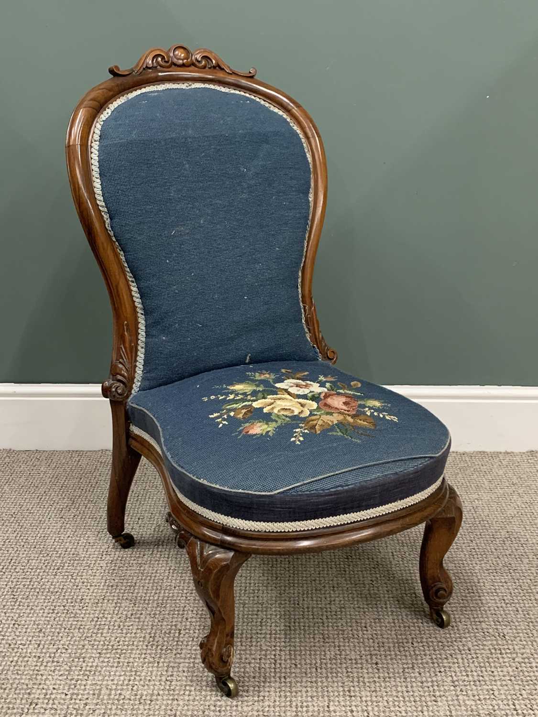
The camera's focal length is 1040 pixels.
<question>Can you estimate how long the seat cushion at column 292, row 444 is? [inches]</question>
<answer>My estimate is 19.3 inches.</answer>
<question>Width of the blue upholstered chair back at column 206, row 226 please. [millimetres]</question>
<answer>351 millimetres or so.</answer>
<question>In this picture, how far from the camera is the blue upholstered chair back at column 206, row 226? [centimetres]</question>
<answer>Around 187.7 centimetres.</answer>
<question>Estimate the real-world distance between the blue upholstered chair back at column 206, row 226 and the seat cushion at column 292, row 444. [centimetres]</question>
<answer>roughly 48.1 centimetres</answer>
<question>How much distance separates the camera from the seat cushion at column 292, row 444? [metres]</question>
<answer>Roughly 1.607 metres from the viewpoint.</answer>
